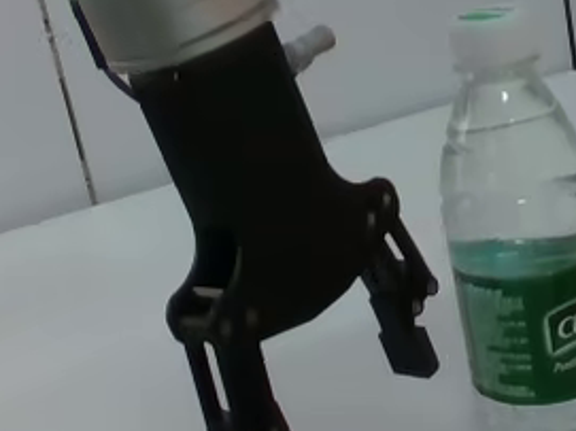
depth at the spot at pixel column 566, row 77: 102.8 centimetres.
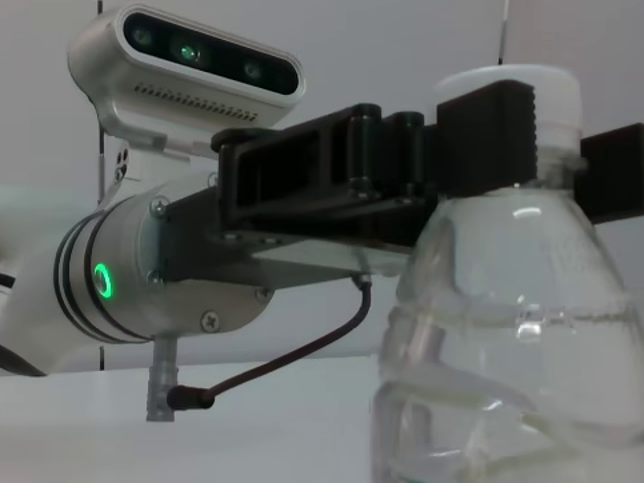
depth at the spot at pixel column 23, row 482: 58.5 centimetres.
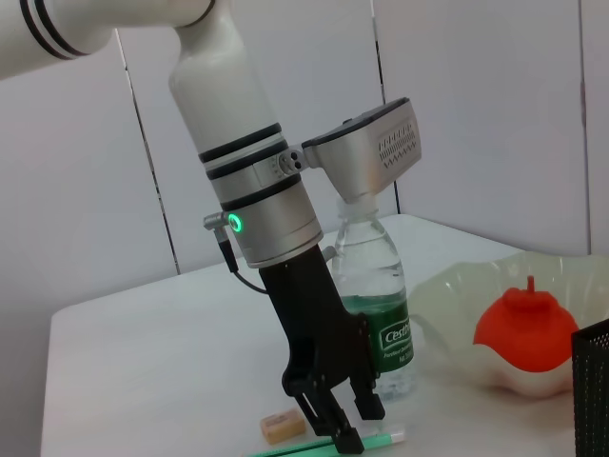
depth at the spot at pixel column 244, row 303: 75.3 centimetres.
